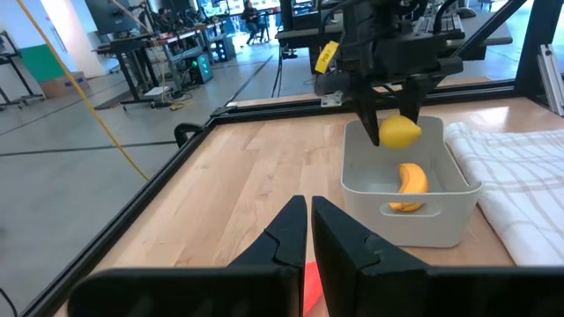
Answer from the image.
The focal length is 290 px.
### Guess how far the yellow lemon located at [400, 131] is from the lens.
34.8cm

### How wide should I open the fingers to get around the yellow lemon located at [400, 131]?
4.4cm

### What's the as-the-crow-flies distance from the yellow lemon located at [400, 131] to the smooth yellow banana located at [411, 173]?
6.5cm

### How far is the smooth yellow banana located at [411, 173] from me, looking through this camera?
37.7cm

